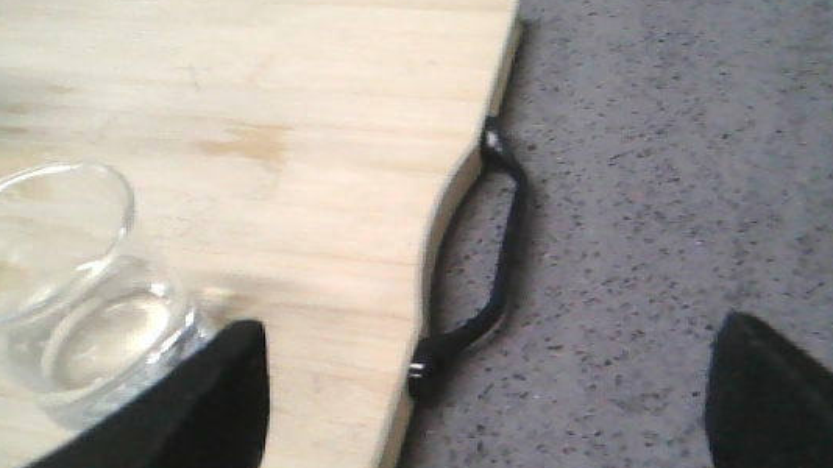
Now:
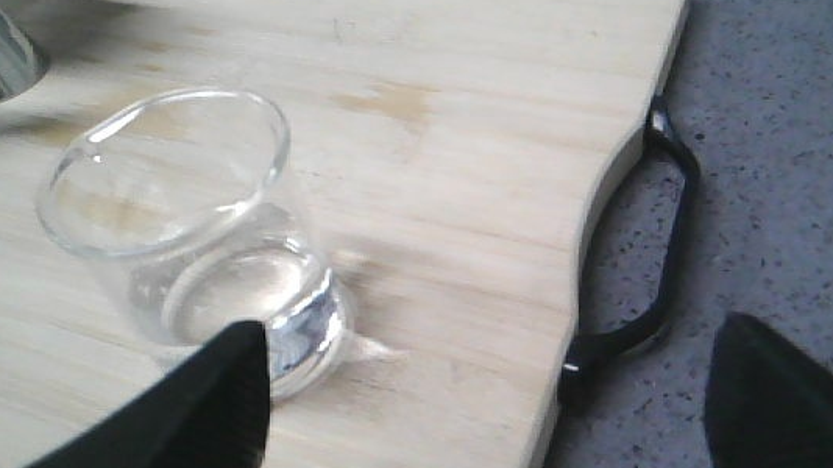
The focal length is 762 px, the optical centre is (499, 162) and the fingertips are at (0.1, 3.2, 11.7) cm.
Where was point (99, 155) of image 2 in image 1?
out of view
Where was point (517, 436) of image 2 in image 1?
[370, 431]
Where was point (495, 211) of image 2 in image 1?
[348, 236]
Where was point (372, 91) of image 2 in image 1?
[230, 134]
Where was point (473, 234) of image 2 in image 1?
[329, 259]
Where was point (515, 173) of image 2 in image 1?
[365, 200]
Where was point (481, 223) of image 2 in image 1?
[335, 249]
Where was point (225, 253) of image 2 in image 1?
[98, 302]
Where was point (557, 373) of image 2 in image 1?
[405, 373]
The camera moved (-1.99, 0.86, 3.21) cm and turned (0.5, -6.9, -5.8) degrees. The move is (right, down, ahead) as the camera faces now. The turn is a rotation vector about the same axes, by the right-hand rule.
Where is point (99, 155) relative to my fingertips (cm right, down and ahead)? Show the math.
Same point in image 1: out of view, so can't triangulate
Depth ≈ 16.7 cm
Right of the camera = (x - centre x) * depth / focal length = (99 - 499) * 16.7 / 762 = -8.8 cm
Down from the camera = (y - centre y) * depth / focal length = (155 - 162) * 16.7 / 762 = -0.2 cm
From the fingertips = (right, down, depth) - fingertips = (-8.8, -0.2, 16.7) - (0.1, 3.2, 11.7) = (-8.9, -3.4, 5.0) cm
Would closing now pinch that exact spot? no
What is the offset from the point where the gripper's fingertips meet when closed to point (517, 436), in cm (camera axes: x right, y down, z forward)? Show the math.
Same point in image 1: (370, 431)
Lens distortion: small
Corrected for the turn = (370, 431) rotated by (-0.5, 6.9, 5.8) degrees = (436, 425)
Shift in x = 436 - 517 = -81 px
Pixels from centre = 436 - 499 = -63 px
Depth = (focal length * move right - pixels from centre * move ahead) / shift = (762 * (-1.99) - (-63) * 3.21) / (-81) = (-1516.38 - (-202.23)) / (-81) = -1314.15 / (-81) = 16.2 cm
Right of the camera = (x - centre x) * depth / focal length = (517 - 499) * 16.2 / 762 = 0.4 cm
Down from the camera = (y - centre y) * depth / focal length = (436 - 162) * 16.2 / 762 = 5.8 cm
From the fingertips = (right, down, depth) - fingertips = (0.4, 5.8, 16.2) - (0.1, 3.2, 11.7) = (0.3, 2.6, 4.5) cm
Would closing now pinch that exact spot? no
